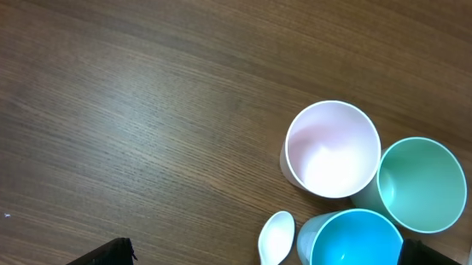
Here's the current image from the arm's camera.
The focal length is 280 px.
Input: How far is the pink cup at (333, 148) beyond where the jaws currently end, along the gripper axis?
Output: 7.2 inches.
Input: Is the pink cup at (333, 148) on the gripper's line, within 1 inch?
Output: No.
